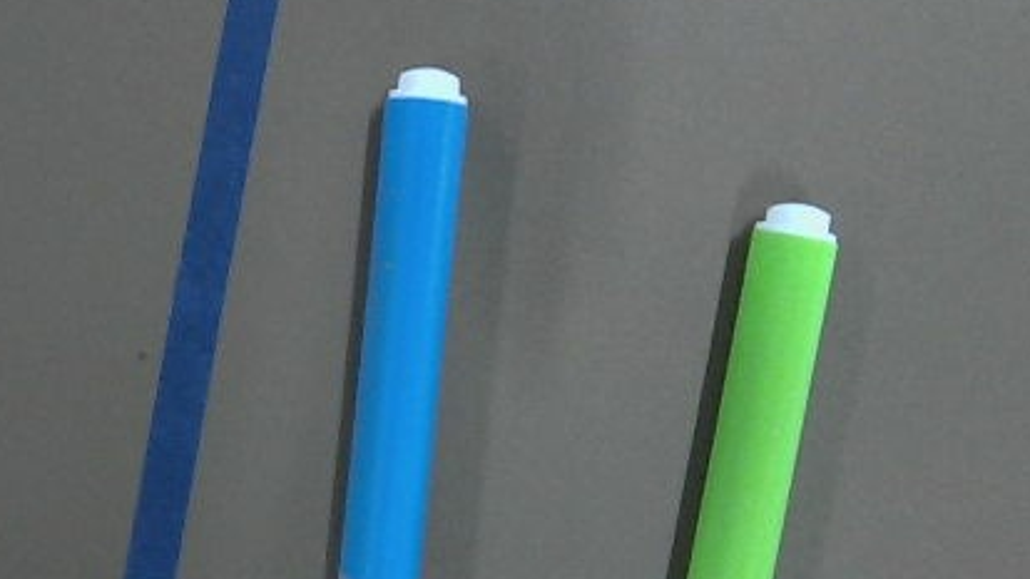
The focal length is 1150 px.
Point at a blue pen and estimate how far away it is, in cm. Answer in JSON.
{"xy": [424, 118], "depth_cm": 21.5}
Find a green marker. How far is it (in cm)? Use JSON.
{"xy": [772, 349], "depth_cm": 21.6}
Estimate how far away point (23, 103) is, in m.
0.228
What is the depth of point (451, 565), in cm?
22.6
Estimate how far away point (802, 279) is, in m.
0.215
